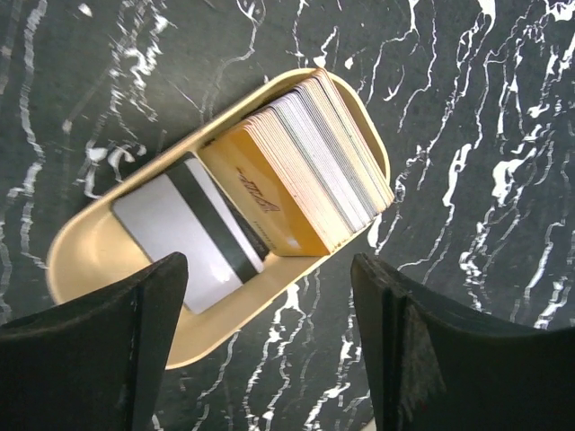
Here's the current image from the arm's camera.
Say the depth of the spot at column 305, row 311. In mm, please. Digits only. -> 267
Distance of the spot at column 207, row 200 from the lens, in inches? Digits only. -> 8.4
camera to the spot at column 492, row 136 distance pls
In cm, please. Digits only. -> 28.7
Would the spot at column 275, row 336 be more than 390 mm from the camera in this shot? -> no
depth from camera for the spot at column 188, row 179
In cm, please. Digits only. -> 20.7
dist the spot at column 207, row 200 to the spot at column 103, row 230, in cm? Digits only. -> 6.2
